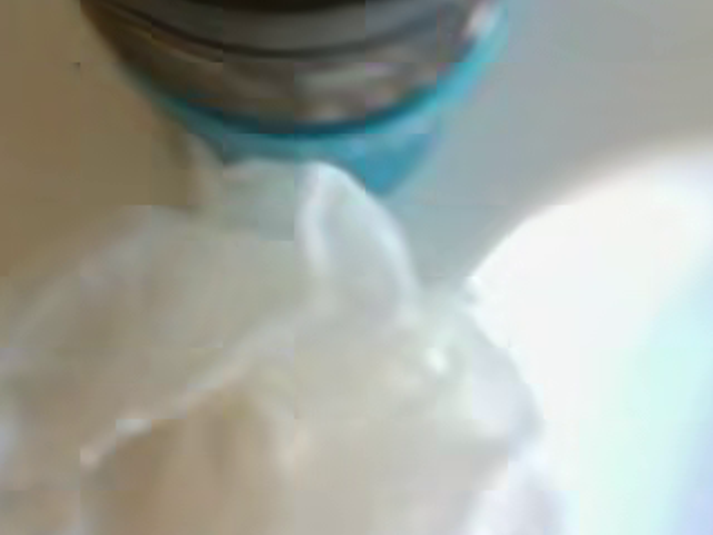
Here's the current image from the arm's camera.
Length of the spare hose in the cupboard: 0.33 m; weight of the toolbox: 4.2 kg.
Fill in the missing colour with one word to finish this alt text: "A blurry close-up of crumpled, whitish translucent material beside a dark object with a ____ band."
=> Blue
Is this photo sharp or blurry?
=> The photo is blurry, with soft edges and little fine detail.
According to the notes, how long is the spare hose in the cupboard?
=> The spare hose is 0.33 m long.
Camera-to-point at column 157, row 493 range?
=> 24.6 cm
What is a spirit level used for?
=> A spirit level is used to check whether a surface is perfectly horizontal or vertical.
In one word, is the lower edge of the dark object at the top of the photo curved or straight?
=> Curved
